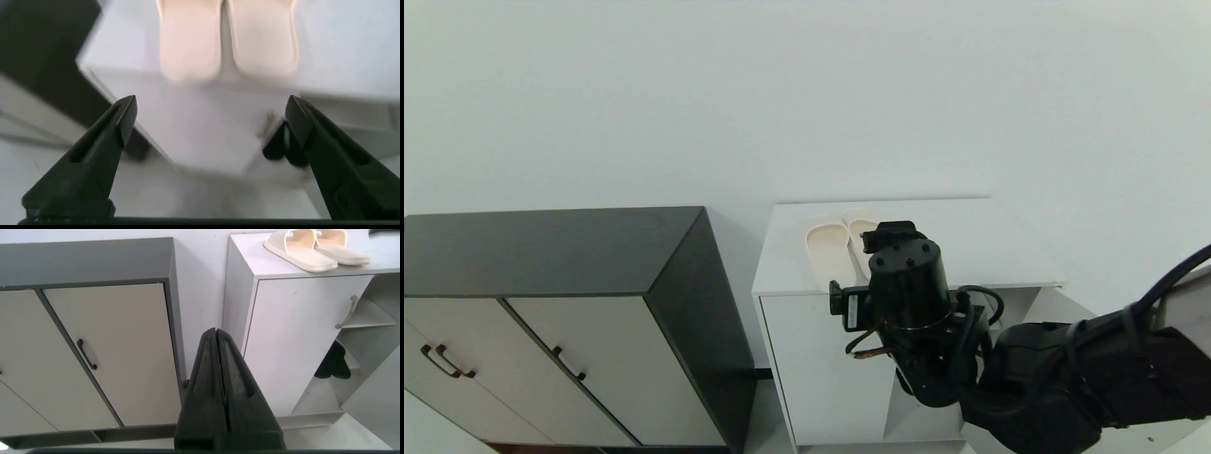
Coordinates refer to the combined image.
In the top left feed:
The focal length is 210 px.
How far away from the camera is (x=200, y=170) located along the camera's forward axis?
43.1 centimetres

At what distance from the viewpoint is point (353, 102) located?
24.7 centimetres

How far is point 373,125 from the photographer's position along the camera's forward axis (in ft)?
0.79

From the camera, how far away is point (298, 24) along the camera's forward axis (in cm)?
30.4

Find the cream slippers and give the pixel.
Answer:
(191, 37)

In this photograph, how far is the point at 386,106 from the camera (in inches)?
9.48
